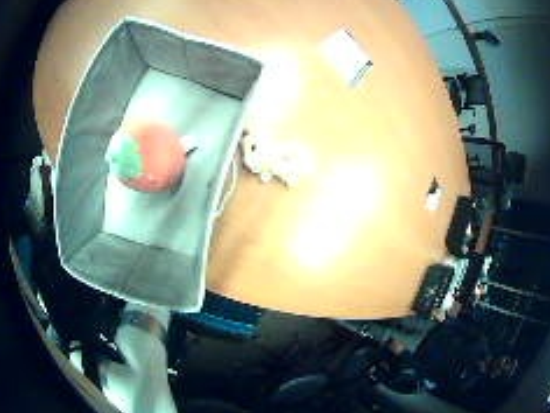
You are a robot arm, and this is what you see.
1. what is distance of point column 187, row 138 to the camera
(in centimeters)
About 30.1 centimeters.
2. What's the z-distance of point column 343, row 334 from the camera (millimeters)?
About 1728 millimeters.
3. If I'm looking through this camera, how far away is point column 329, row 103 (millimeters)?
About 380 millimeters.
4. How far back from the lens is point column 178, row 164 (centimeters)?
About 25.6 centimeters.
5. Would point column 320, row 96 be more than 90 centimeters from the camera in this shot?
No.
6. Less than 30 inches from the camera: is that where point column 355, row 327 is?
No.
